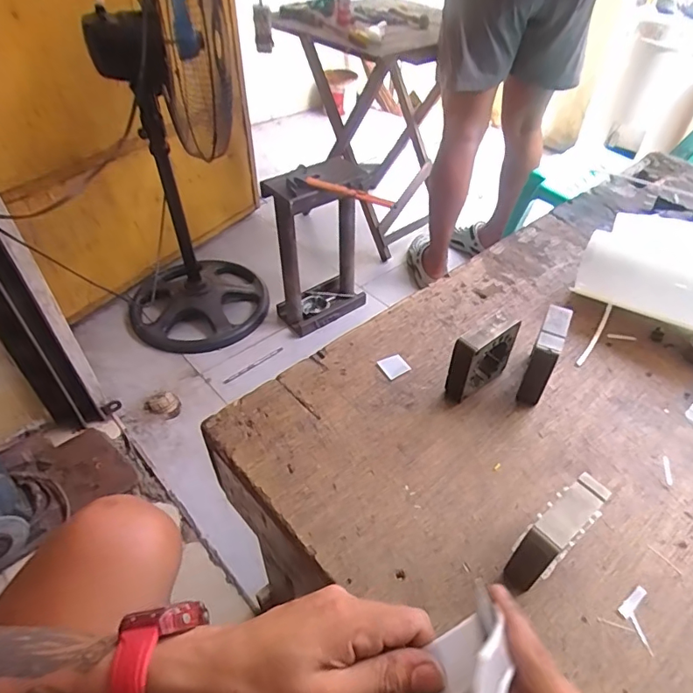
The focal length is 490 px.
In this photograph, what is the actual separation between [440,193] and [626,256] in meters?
1.01

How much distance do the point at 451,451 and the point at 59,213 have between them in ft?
4.87

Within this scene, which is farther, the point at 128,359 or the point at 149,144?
the point at 128,359

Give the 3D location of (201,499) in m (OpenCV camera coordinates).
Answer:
(-0.330, 0.349, 1.130)

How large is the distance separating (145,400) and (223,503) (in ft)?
1.36

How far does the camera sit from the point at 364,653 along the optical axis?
10.46 inches

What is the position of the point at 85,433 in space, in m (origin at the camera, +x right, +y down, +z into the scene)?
(-0.561, 0.188, 1.078)

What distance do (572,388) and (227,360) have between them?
3.785ft

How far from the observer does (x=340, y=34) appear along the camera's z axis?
1277 millimetres

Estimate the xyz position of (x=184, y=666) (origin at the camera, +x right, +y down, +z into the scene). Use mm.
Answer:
(-89, 176, 271)

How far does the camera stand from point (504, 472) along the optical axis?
437 millimetres

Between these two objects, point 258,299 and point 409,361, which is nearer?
point 409,361

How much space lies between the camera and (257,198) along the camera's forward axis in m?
1.95

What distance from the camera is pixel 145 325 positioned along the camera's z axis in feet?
5.13

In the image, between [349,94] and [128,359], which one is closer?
[128,359]

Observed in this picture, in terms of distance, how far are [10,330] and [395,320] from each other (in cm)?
77.1

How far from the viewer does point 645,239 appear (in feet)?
1.86

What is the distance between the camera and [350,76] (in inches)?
102.70

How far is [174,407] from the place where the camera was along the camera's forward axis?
133.9 cm

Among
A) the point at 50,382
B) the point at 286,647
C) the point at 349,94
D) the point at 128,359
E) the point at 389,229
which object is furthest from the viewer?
the point at 349,94

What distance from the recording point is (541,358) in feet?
1.48

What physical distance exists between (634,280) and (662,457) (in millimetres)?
229

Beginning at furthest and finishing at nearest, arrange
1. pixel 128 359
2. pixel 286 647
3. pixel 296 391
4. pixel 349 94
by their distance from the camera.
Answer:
pixel 349 94, pixel 128 359, pixel 296 391, pixel 286 647
